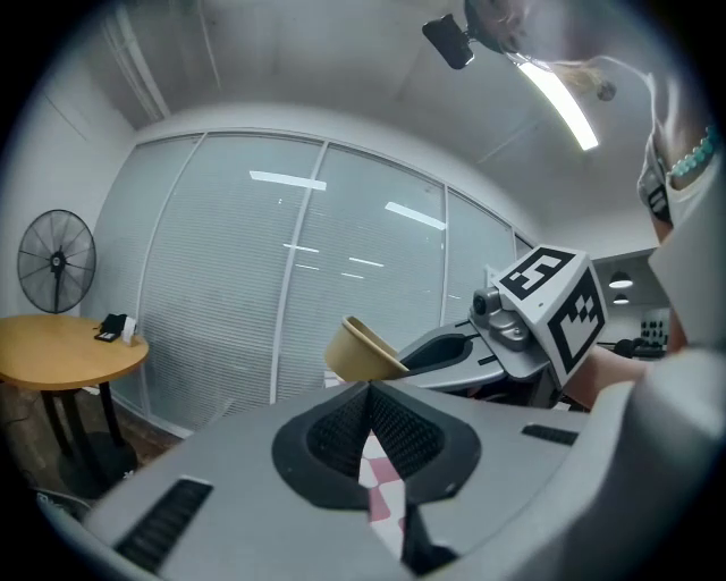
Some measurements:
How far is the spot at pixel (366,169) from where the picture was taken? Answer in millimeters.
~1133 millimeters
In this image, is the spot at pixel (388,142) over 500 millimeters away from the camera? Yes or no?
yes
What depth would a depth sensor at the camera report for the spot at pixel (404,198)? Answer in millimeters.
~1200 millimeters
Would you say the spot at pixel (246,337) lies more than 400 millimeters from where the camera is? Yes or no?
yes
Report the depth value at the spot at pixel (239,247). Answer in millimeters.
~865 millimeters
From where this photo was taken, how far away is the spot at pixel (360,163)? Answer in millimeters.
~1121 millimeters
depth of the spot at pixel (346,259)
Answer in millimeters.
~1044 millimeters
